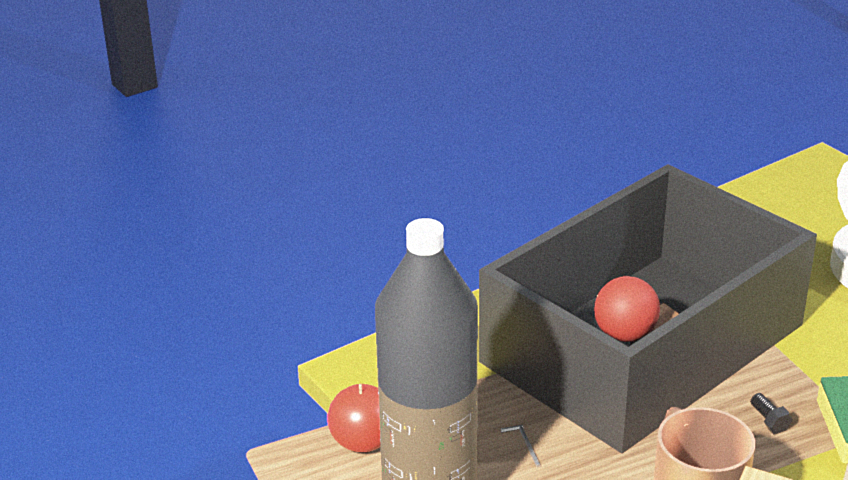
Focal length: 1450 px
(1) Where along the depth axis is the hex key at column 525, row 439, counting from the camera? Answer in feet. Use a full sentence.
Solution: From the lens, the hex key at column 525, row 439 is about 4.7 ft away.
(2) Along the viewing direction, how far away is the bottle at column 427, row 364? Answer in feet. Use a full sentence.
Solution: Looking through the camera, the bottle at column 427, row 364 is about 4.0 ft away.
(3) Tell me if the mug at column 702, row 445 is nearer to the camera than 8 ft. Reply YES or NO.
Solution: YES
(4) Range to the bolt at column 772, row 414? Answer in feet. Use a full sentence.
Solution: Relative to the camera, the bolt at column 772, row 414 sits at a depth of 4.7 ft.
(5) Taking 10 ft as the threshold, is point column 185, row 472 beyond it from the camera? Reply YES or NO.
Solution: NO
(6) How far from the bottle at column 427, row 364 is the mug at column 702, row 445? Answer in feet. Use a full sentence.
Solution: The mug at column 702, row 445 and the bottle at column 427, row 364 sit about 1.0 ft from each other.
